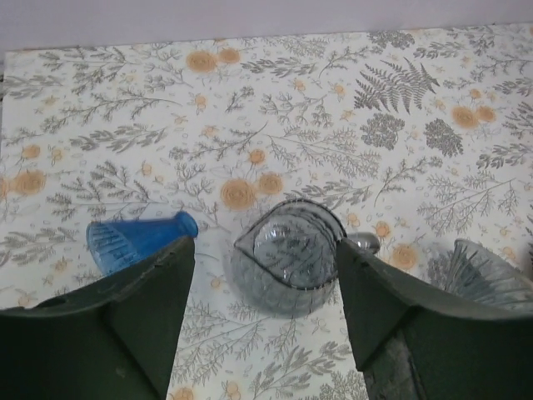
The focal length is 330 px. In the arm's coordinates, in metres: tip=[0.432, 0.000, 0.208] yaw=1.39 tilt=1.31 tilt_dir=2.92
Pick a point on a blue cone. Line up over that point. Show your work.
Blue cone: pixel (137, 237)
Where the gripper would land: (238, 306)
Error right in the picture ≈ -0.088 m
Error up in the picture ≈ 0.041 m
Picture right, in the arm's axes = (cos(yaw), sin(yaw)) = (cos(1.39), sin(1.39)) = (0.180, 0.984)
Picture up, in the arm's axes = (-sin(yaw), cos(yaw)) = (-0.984, 0.180)
Move = error right × picture right + error up × picture up = -0.088 × (0.180, 0.984) + 0.041 × (-0.984, 0.180) = (-0.056, -0.079) m
Target = tip + move = (0.432, 0.000) + (-0.056, -0.079) = (0.376, -0.079) m
Length of the move = √((-0.056)² + (-0.079)²) = 0.097 m
Lined up to begin with (within 0.02 m)? 0.097 ≥ 0.02, so no
